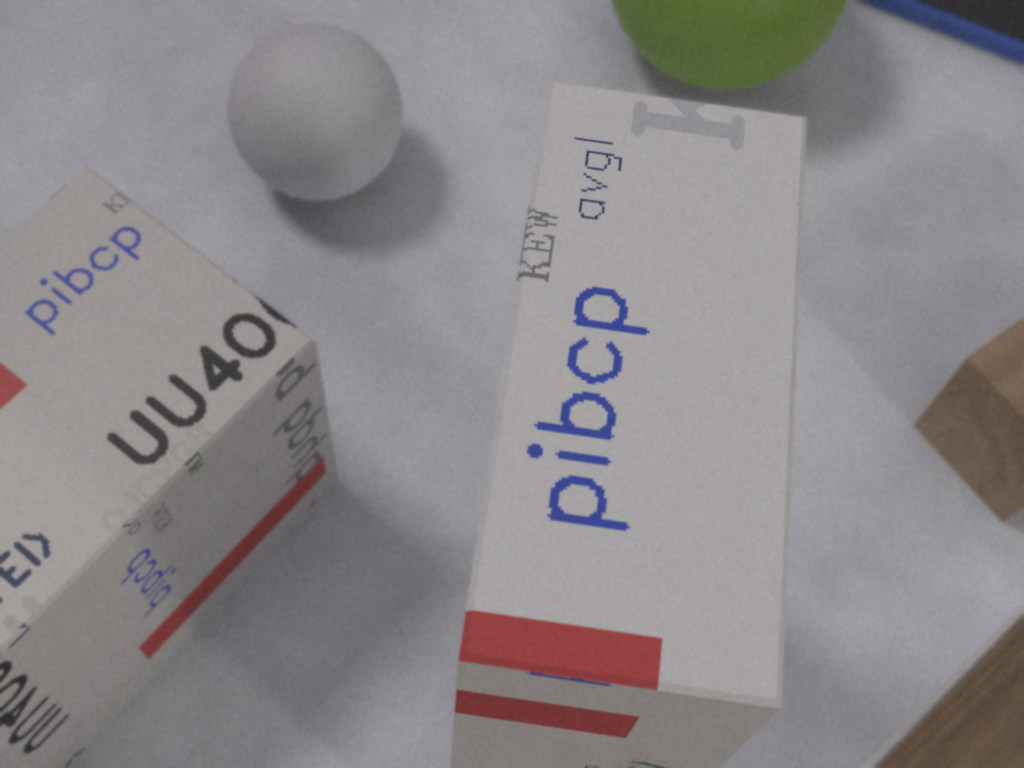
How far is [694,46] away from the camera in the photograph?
36.6cm

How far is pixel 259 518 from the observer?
0.310 meters

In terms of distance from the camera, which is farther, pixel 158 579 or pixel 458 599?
pixel 458 599

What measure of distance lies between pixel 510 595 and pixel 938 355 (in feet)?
0.817

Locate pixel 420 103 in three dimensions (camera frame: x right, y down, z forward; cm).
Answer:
(-2.8, -8.4, 39.7)

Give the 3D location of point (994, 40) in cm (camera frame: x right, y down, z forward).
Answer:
(15.1, -10.7, 41.2)

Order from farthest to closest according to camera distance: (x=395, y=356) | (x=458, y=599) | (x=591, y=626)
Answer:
1. (x=395, y=356)
2. (x=458, y=599)
3. (x=591, y=626)

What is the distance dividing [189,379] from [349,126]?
0.105 m

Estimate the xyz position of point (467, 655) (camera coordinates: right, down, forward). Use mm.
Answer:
(-5, 30, 148)

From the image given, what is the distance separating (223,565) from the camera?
1.014ft

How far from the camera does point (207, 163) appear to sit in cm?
38.3

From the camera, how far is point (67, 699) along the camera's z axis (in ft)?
0.920

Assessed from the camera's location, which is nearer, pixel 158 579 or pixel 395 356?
pixel 158 579

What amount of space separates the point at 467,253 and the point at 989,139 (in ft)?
0.542

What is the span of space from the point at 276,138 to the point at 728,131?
187 millimetres

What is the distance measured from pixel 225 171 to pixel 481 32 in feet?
0.302

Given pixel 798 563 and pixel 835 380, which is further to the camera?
pixel 835 380

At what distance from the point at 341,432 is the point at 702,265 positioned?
0.190 m

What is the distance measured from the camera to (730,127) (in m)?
0.183

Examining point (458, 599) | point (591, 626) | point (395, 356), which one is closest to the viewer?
point (591, 626)

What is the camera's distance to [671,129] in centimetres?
18.2

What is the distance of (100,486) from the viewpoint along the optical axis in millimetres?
255

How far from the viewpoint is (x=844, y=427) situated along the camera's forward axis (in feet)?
1.168
